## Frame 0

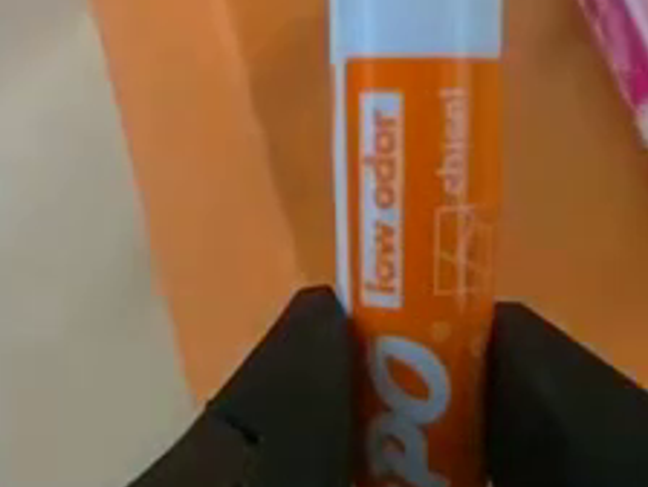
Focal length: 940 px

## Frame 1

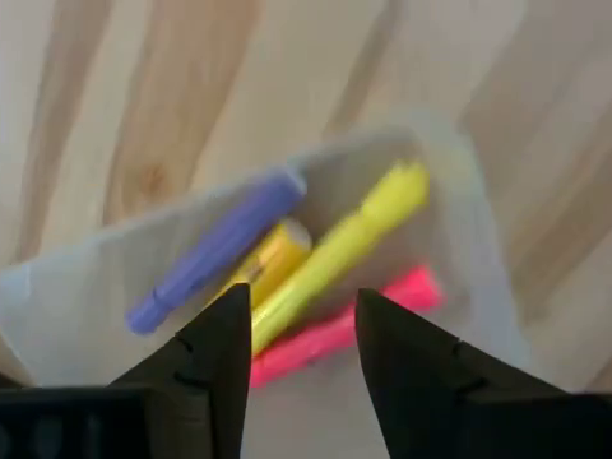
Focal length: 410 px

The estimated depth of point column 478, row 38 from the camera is 16.3 cm.
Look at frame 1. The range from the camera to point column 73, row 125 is 19.3 cm.
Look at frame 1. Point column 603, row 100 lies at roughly 16.7 cm from the camera.
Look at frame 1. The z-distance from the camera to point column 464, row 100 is 17.1 cm.
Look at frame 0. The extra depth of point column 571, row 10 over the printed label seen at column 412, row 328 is 13.1 cm.
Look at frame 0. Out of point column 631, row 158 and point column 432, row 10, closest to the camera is point column 432, row 10.
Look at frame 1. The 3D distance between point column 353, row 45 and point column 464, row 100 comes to 5.0 cm.
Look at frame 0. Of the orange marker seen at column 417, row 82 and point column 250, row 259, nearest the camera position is the orange marker seen at column 417, row 82.
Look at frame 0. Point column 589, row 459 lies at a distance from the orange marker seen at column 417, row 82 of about 3.9 cm.
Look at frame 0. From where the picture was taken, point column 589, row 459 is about 7.0 cm away.
